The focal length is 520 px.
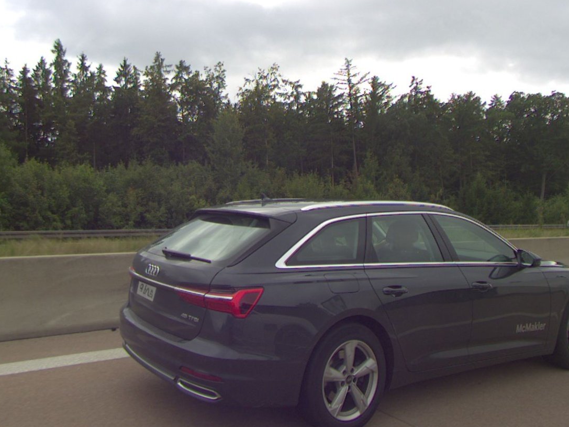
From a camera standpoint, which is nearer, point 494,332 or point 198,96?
point 494,332

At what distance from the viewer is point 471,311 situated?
24.4 feet

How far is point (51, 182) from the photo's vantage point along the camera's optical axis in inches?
1528

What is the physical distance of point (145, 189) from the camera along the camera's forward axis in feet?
153

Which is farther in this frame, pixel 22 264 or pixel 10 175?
pixel 10 175

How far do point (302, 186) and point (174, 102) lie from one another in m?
29.8

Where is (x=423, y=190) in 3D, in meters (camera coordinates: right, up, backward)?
(20.31, 3.33, -80.88)

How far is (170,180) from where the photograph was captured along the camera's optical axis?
51379 millimetres

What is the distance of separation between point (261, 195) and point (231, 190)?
9.72ft

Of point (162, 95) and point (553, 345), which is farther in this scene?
point (162, 95)

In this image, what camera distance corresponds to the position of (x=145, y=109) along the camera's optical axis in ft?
244

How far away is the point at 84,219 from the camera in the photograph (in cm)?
3914

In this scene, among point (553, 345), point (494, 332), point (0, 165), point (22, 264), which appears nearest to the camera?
point (22, 264)

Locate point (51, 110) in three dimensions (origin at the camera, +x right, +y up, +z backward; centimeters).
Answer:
(-3415, 1446, -7111)

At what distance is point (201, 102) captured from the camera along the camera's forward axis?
7803cm

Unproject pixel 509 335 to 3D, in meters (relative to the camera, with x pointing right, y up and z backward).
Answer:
(2.49, -1.31, -6.28)

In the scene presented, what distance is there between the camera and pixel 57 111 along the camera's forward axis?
70806 mm

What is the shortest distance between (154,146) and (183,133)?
4.65m

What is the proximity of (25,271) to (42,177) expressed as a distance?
38.3 m

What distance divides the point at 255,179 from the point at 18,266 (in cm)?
5013

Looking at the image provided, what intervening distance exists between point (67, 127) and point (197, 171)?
30570 mm

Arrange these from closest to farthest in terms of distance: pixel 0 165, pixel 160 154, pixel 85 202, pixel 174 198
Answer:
pixel 0 165 < pixel 85 202 < pixel 174 198 < pixel 160 154

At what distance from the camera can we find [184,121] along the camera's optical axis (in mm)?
73343
